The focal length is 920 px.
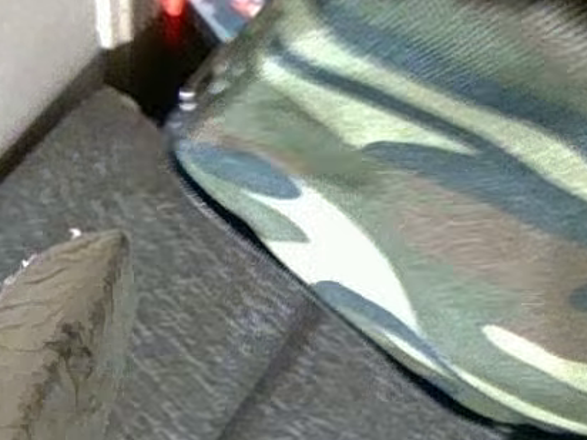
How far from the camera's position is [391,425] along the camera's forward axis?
0.77 m

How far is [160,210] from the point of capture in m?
0.75

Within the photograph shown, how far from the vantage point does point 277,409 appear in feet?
2.50

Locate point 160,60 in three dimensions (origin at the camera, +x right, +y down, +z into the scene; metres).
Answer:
(-0.108, -0.131, 0.813)

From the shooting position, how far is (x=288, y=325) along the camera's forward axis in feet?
2.45

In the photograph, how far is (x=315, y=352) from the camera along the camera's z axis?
2.546 feet

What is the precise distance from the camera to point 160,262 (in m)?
0.74

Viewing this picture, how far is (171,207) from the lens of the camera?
2.440 ft

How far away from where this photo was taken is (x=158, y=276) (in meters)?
0.73

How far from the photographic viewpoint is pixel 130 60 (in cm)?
80.1
